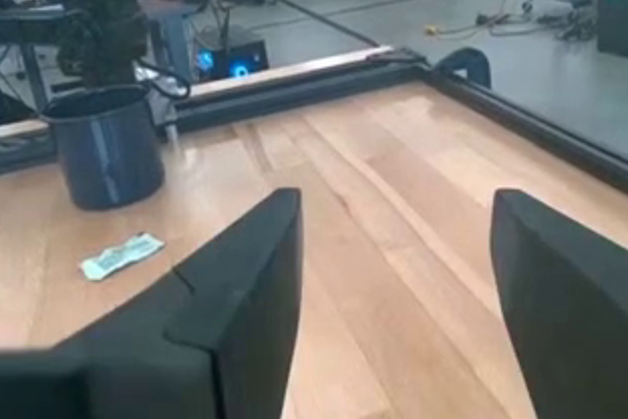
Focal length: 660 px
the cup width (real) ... 8.3 centimetres
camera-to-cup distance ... 56.6 centimetres
